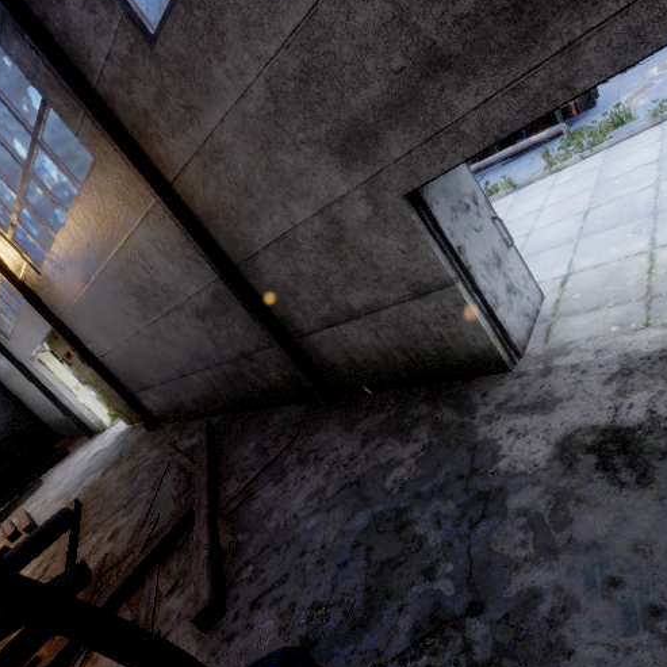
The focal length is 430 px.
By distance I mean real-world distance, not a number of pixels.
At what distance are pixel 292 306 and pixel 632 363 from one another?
12.9 ft

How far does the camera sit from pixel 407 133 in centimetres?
350

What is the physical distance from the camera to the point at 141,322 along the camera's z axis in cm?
902

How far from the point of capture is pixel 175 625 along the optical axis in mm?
4827

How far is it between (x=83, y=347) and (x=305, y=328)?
8.58 m

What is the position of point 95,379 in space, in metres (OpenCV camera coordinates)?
(-7.58, 1.41, 14.43)

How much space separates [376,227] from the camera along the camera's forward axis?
4.31 metres

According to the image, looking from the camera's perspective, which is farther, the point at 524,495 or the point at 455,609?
the point at 524,495

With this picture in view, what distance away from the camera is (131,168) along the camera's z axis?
5459 mm

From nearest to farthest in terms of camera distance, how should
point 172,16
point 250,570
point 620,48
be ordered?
point 620,48 → point 172,16 → point 250,570

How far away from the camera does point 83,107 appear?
521cm

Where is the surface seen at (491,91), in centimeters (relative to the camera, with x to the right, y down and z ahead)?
(115, -176, 297)

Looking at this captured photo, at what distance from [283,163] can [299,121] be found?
0.53m

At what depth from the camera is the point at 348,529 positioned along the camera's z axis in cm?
427

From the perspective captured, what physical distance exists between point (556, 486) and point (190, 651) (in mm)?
3695

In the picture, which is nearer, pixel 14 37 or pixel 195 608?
pixel 195 608

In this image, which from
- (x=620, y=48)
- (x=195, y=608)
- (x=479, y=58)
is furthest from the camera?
(x=195, y=608)

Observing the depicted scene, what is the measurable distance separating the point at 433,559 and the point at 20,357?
18.8 meters

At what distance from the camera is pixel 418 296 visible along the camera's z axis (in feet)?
15.1

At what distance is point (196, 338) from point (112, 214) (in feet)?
8.24

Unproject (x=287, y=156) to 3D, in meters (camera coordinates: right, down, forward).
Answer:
(-0.46, -1.82, 4.34)

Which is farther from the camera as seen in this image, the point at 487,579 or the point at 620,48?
the point at 487,579

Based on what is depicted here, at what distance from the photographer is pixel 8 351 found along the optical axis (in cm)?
1759
